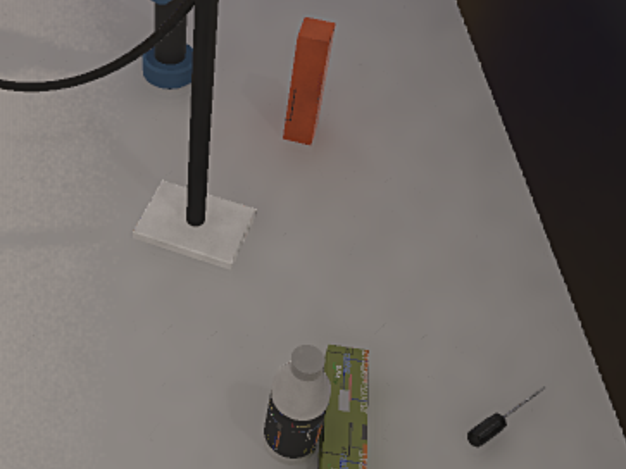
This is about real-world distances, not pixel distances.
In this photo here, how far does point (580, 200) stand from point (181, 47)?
671 mm

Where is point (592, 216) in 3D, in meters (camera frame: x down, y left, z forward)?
(-0.031, -0.417, 1.419)

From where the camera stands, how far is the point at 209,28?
2.780ft

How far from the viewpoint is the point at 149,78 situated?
48.85 inches

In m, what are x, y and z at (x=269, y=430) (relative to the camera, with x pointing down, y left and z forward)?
(0.190, 0.044, 0.885)

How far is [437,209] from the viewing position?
1.16 m

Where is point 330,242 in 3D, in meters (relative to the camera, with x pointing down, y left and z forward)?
(0.009, -0.020, 1.104)

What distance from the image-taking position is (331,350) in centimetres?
96.1

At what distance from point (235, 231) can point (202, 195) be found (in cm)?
6.9

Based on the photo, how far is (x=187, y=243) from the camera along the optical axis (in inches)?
41.45

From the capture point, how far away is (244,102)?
1.25 meters

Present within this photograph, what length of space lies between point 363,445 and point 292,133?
461mm

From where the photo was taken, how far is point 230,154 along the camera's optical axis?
3.871ft

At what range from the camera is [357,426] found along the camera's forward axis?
0.91 metres

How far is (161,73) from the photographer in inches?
48.12
